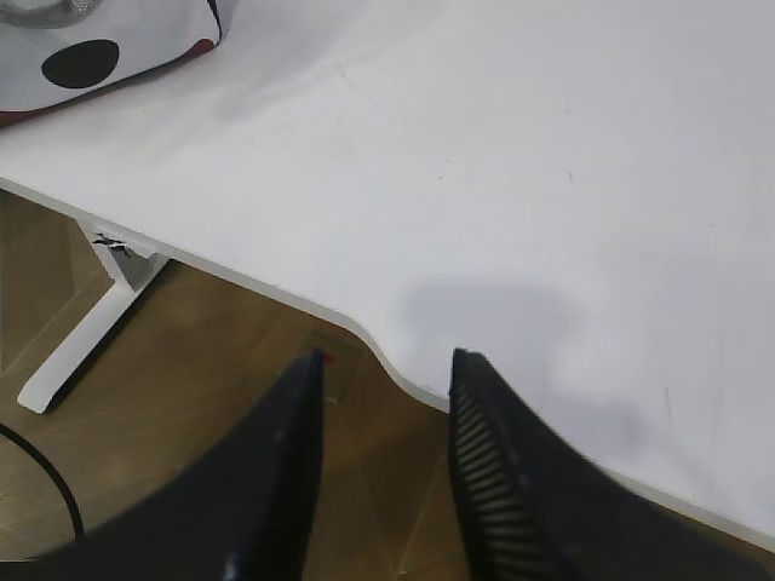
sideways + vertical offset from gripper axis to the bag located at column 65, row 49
Shift 21.4 centimeters to the left and 4.0 centimeters up.
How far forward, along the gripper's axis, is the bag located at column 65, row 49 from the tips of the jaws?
About 34.8 centimeters along the axis.
